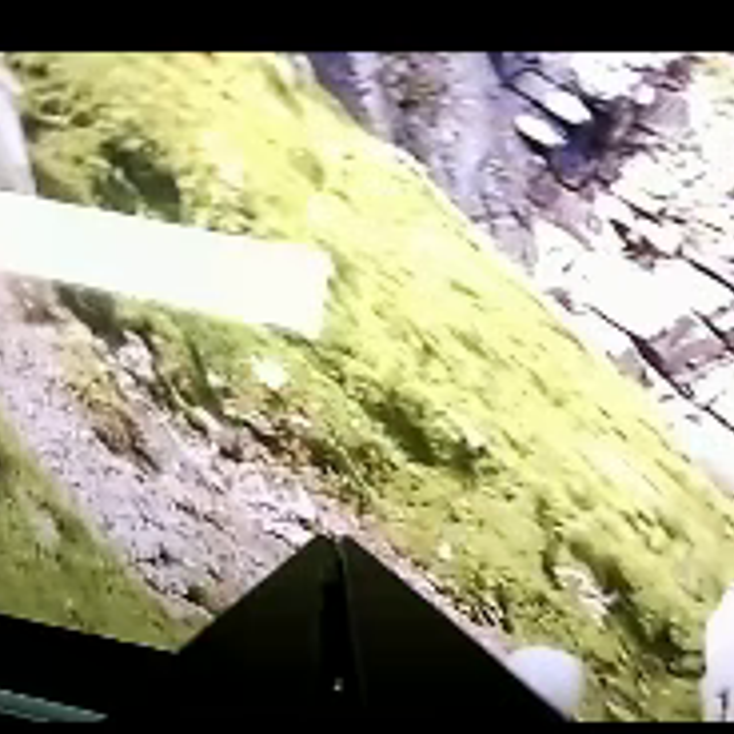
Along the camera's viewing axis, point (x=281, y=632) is 5.6 in out.
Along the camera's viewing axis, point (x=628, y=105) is 13.1 in out.
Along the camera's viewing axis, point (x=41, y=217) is 14.7 in out.
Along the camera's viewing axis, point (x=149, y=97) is 14.0 in out.
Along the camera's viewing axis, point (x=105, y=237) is 14.6 in out.
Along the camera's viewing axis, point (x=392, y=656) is 5.3 in out.
